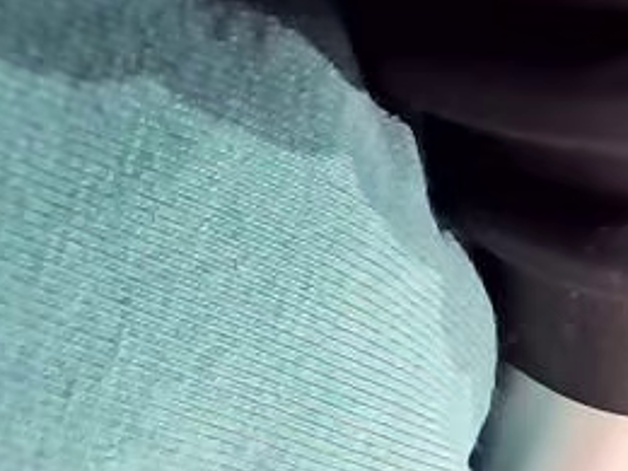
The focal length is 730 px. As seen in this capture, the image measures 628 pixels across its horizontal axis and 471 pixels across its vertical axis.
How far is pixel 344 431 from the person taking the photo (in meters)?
0.061

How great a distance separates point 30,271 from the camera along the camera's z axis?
0.163ft

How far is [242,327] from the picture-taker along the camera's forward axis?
0.055 metres

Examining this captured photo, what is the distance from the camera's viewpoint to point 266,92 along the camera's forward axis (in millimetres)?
55

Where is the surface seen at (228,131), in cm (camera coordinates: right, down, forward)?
(-0.7, -0.8, 5.4)

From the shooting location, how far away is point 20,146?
0.160 ft

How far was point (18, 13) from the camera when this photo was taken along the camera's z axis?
49 mm

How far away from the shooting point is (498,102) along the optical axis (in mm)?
64

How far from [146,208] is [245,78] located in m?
0.012

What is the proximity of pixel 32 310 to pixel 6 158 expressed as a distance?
0.011m

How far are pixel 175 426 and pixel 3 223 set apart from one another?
2.0cm

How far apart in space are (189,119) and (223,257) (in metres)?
0.010

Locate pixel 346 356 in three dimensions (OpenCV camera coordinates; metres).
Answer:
(0.002, 0.010, 0.061)

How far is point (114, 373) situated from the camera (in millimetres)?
52

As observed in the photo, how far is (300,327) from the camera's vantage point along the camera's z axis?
5.7 centimetres

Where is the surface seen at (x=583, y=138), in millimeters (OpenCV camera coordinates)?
(21, -8, 62)
